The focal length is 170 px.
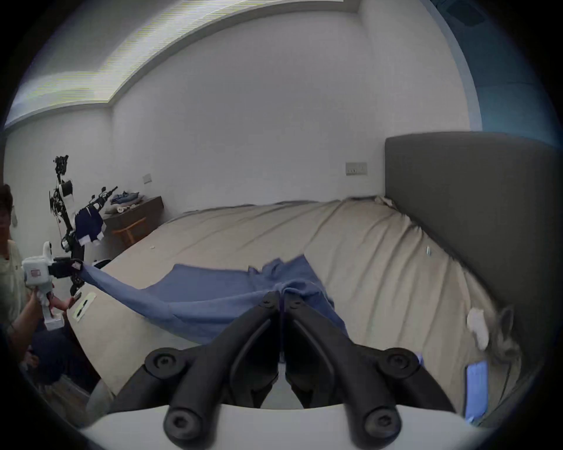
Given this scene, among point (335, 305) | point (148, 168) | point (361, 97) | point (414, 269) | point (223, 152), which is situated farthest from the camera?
point (148, 168)

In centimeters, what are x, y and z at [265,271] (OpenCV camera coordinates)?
(-5.8, 16.6, 58.0)

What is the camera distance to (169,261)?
0.722 meters

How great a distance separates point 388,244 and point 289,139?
102.3 centimetres

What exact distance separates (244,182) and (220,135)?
478 millimetres

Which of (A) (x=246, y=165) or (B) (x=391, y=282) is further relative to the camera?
(A) (x=246, y=165)

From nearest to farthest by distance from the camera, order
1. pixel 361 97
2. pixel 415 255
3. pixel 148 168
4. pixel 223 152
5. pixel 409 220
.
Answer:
1. pixel 415 255
2. pixel 409 220
3. pixel 361 97
4. pixel 223 152
5. pixel 148 168

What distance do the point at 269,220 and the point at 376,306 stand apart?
0.820 m

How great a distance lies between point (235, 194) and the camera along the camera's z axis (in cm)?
145.2

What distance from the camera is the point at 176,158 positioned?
1380mm

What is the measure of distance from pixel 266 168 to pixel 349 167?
0.670m

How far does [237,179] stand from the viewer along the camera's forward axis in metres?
1.390

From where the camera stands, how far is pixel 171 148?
4.393 ft

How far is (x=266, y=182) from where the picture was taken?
136.5cm

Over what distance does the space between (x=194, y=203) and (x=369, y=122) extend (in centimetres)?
176.3

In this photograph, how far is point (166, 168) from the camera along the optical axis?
1436mm

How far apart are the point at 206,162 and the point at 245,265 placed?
116.2 cm

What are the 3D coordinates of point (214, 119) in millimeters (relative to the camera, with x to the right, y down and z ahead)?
(-581, -921, 1184)

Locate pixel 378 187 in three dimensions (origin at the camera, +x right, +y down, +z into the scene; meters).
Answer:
(0.803, -0.317, 1.216)

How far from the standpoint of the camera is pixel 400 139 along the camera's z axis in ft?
2.584

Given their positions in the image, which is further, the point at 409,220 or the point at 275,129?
the point at 275,129

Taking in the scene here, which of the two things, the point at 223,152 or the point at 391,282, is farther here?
the point at 223,152

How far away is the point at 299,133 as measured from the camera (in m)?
1.155
